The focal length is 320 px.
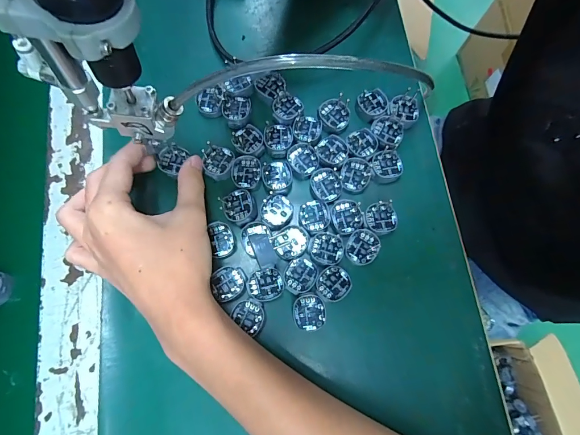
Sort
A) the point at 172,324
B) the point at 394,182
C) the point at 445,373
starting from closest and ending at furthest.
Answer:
1. the point at 172,324
2. the point at 445,373
3. the point at 394,182

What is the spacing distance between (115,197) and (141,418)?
0.523ft

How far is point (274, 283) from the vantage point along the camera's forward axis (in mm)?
253

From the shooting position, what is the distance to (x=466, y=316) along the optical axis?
25.5cm

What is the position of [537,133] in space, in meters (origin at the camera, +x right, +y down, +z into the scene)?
(0.189, -0.064, 0.247)

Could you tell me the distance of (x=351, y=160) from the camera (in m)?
0.275

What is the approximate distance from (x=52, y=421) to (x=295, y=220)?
0.231 m

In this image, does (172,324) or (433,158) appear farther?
(433,158)

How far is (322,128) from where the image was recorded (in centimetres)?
28.3

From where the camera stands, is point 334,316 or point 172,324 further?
point 334,316

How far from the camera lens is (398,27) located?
317 mm

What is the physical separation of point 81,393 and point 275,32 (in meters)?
0.351

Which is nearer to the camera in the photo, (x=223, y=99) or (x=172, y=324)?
(x=172, y=324)

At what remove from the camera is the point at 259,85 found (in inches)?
11.55

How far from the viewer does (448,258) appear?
0.264m

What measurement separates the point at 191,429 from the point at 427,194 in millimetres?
262

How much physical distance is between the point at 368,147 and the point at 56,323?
0.287 m

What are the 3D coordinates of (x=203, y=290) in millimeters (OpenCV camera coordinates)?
(-56, 48, 211)

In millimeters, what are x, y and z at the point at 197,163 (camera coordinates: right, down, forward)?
(-76, -44, 264)

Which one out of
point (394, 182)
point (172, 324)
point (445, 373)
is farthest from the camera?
point (394, 182)

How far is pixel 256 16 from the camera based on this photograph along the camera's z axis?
1.052ft

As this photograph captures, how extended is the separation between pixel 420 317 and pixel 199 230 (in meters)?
0.182

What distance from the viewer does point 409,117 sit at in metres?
0.287
